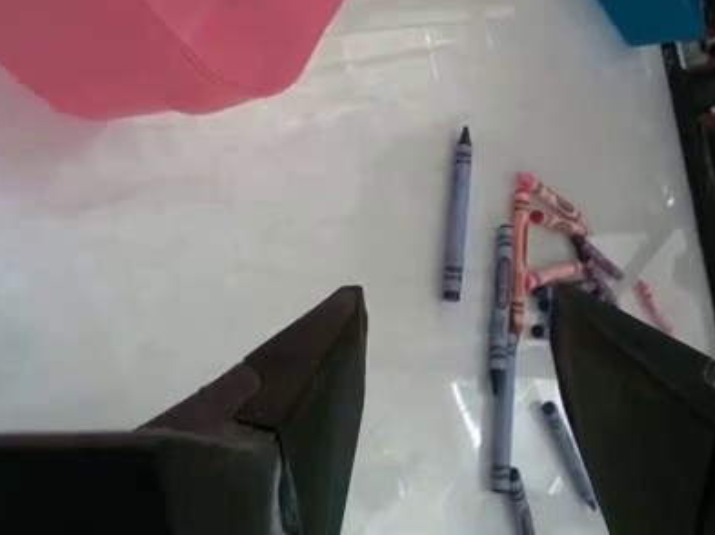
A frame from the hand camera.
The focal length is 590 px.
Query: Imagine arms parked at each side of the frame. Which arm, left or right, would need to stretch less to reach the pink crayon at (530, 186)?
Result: Right
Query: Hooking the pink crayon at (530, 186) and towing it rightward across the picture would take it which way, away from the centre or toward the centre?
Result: Away from the centre
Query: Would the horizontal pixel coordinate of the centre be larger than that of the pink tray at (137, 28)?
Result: Yes
